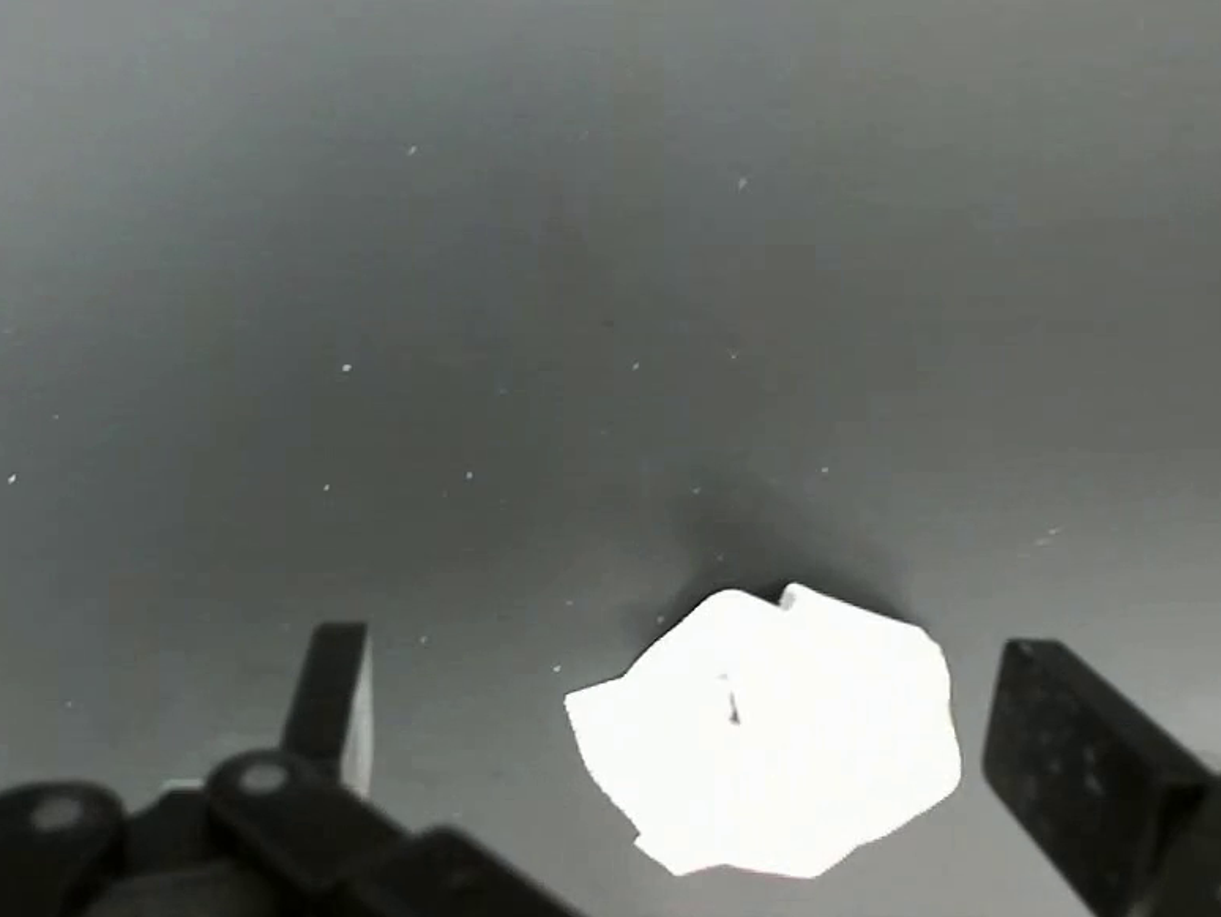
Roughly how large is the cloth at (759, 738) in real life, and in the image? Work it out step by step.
Real size ≈ 14.6 cm
Edges: (628, 819), (928, 636)
Size in the image = √((928 - 628)² + (819 - 636)²) = 351 px
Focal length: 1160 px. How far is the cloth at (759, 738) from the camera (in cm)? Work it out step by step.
Distance from the camera = focal length · real size / size in the image = 1160 · 14.6 / 351 = 48.3 cm
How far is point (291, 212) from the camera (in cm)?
36.8
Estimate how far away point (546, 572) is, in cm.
44.0
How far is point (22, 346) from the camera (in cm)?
37.6
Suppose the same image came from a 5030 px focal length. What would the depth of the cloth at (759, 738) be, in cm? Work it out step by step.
Distance from the camera = focal length · real size / size in the image = 5030 · 14.6 / 351 = 209.2 cm
